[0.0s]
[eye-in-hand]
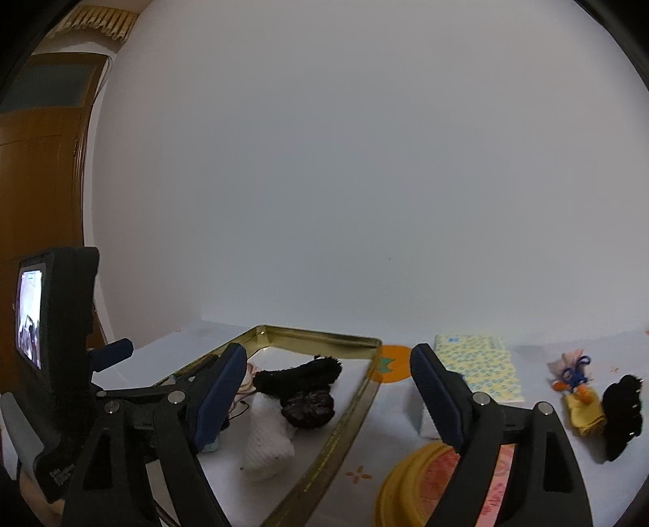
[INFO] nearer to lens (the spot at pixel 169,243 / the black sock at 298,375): the black sock at 298,375
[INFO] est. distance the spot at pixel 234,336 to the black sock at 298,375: 0.29 metres
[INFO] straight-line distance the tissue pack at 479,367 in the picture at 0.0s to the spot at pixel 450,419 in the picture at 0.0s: 0.17 metres
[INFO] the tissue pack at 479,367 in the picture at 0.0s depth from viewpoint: 0.19 metres
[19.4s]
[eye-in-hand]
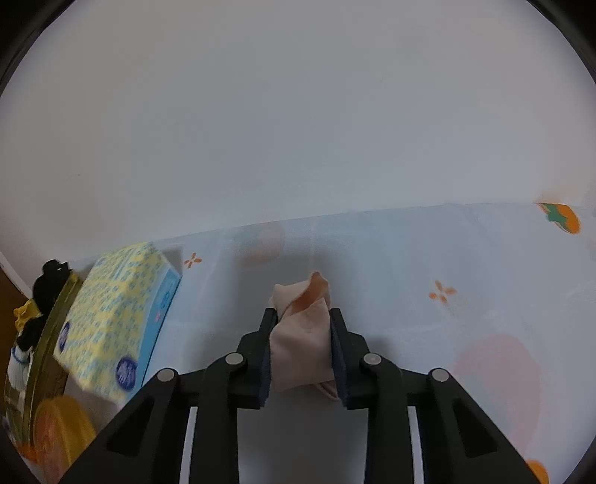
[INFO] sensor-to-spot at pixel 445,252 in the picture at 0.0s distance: 0.32 metres
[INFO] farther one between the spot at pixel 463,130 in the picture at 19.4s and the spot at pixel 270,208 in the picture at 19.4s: the spot at pixel 270,208 in the picture at 19.4s
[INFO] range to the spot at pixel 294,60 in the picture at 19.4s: 0.11 metres
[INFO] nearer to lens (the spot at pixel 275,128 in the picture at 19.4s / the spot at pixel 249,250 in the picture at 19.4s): the spot at pixel 275,128 in the picture at 19.4s
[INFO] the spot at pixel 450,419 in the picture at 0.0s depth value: 0.07 metres
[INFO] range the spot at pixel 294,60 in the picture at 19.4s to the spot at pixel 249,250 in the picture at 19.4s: 0.16 metres
